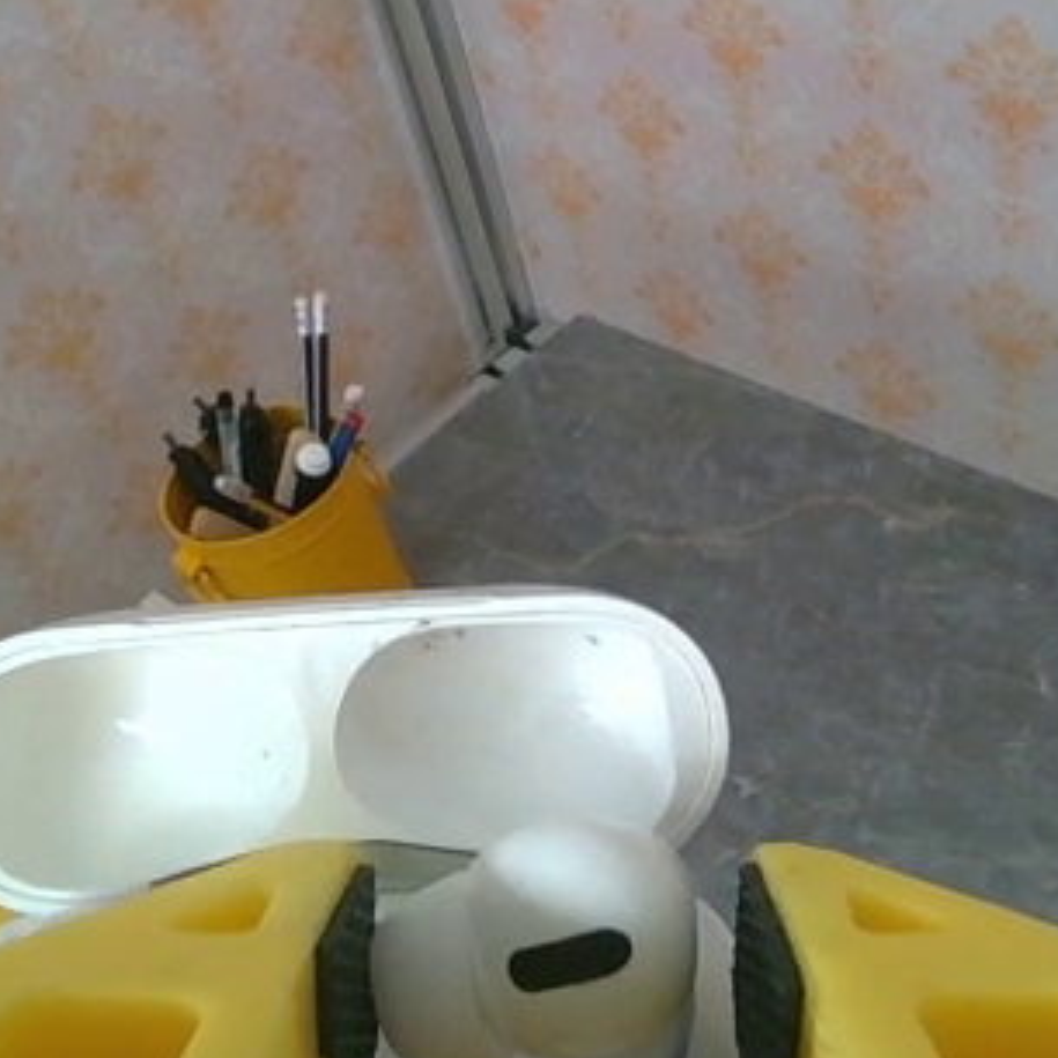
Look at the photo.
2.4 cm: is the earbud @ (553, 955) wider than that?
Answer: nope
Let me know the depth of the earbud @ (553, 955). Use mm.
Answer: approximately 85 mm
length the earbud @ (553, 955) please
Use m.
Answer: approximately 0.021 m
